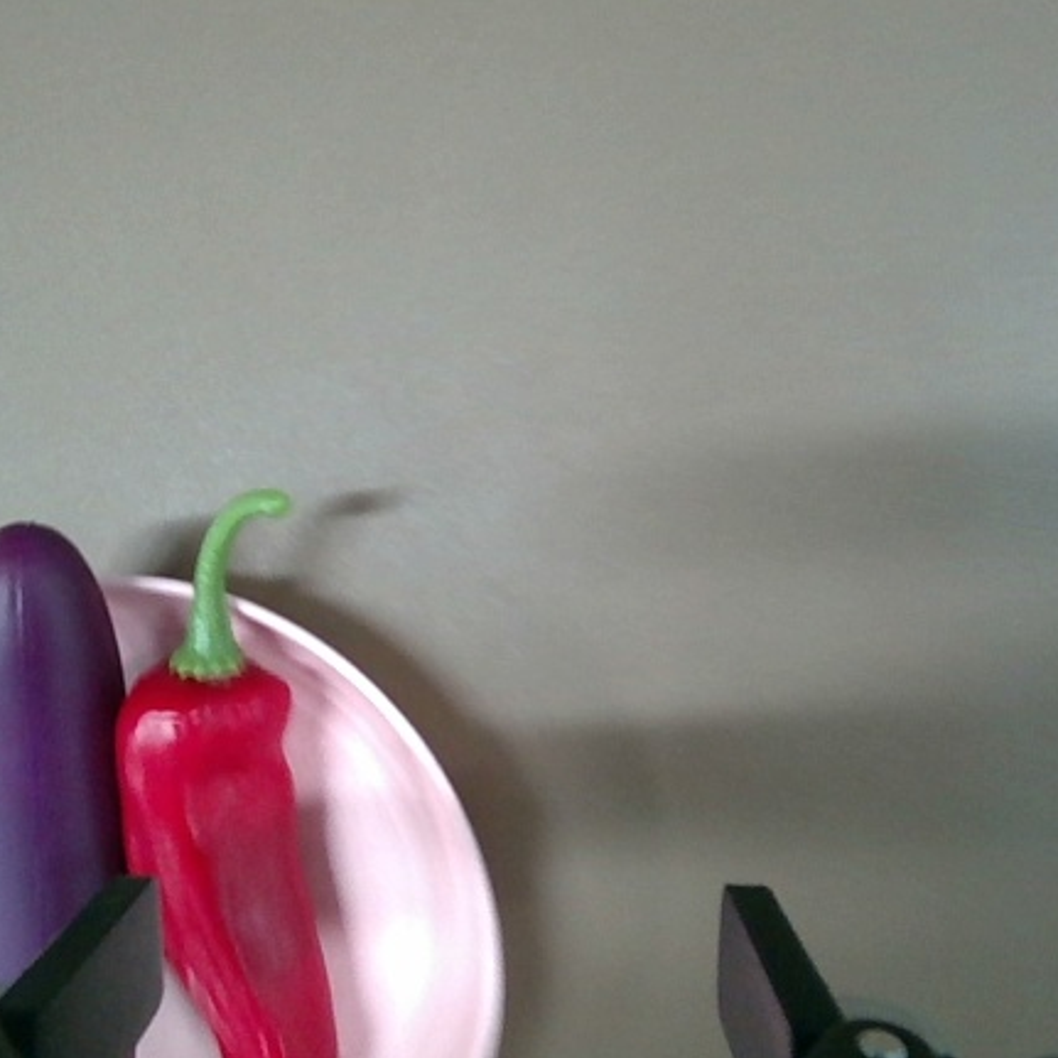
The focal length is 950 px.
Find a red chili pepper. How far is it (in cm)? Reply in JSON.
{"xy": [202, 725], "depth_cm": 23.0}
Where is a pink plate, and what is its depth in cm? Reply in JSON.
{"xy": [398, 872], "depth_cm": 26.5}
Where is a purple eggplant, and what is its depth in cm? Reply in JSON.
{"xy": [38, 671], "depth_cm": 22.0}
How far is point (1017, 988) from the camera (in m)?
0.25
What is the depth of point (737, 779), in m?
0.25
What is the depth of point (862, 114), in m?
0.23
